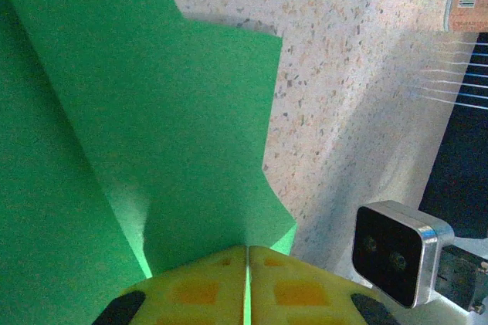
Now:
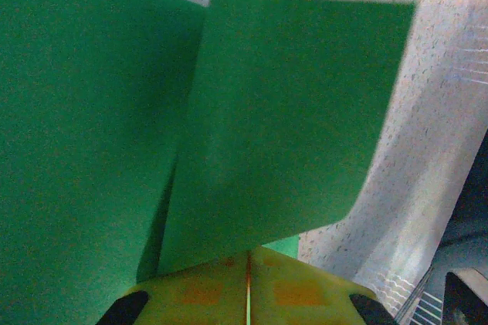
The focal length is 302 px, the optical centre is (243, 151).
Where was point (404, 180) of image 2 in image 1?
[365, 180]
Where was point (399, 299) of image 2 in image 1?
hidden
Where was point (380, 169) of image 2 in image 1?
[342, 167]
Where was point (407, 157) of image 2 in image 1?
[367, 159]
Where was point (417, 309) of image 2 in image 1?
hidden
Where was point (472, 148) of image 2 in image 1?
[428, 158]
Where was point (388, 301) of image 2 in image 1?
hidden
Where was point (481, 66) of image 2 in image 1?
[429, 81]
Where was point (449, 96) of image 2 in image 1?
[402, 106]
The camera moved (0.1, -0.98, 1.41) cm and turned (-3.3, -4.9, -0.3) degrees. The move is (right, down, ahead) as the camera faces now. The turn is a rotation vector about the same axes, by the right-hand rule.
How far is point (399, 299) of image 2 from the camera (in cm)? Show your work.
Match in image 1: hidden, so can't triangulate
Depth by eye ≈ 41.4 cm
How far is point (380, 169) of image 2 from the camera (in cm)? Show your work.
Match in image 1: (342, 167)
Lens distortion: small
Corrected for the turn = (342, 167) rotated by (3.3, 4.9, 0.3) degrees = (371, 150)
Parallax in y = 150 - 169 = -19 px
Pixels from centre = 150 - 151 = -1 px
Depth = (focal length × move down - pixels from centre × move ahead) / parallax = (302 × (-0.98) - (-1) × 1.41) / (-19) = (-295.96 - (-1.41)) / (-19) = -294.55 / (-19) = 15.5 cm
